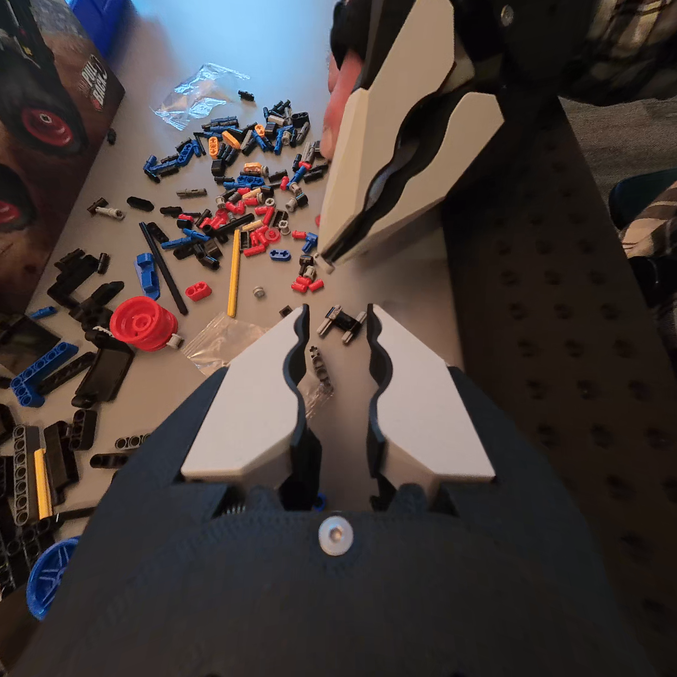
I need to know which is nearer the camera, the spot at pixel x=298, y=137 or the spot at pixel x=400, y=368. spot at pixel x=400, y=368
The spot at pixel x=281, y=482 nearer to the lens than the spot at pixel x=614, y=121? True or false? true
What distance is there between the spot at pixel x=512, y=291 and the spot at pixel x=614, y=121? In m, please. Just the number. 1.724
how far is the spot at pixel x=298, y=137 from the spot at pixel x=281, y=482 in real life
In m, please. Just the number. 0.270
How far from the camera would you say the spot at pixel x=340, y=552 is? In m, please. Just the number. 0.051
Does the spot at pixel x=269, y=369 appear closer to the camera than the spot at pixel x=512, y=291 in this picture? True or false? true
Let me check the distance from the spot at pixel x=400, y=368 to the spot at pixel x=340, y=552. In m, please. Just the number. 0.054
